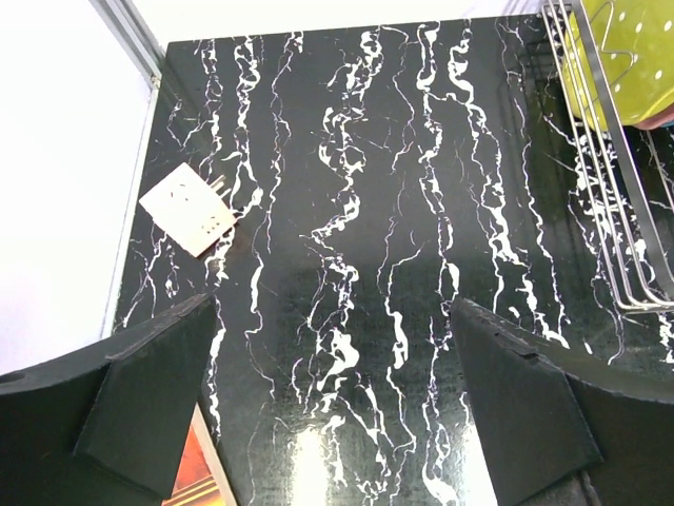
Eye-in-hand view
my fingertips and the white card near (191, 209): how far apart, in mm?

289 mm.

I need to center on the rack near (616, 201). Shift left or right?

Right.

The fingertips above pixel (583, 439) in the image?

Yes.

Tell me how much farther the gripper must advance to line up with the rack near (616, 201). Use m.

0.204 m.

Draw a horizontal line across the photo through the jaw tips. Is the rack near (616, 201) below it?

No.

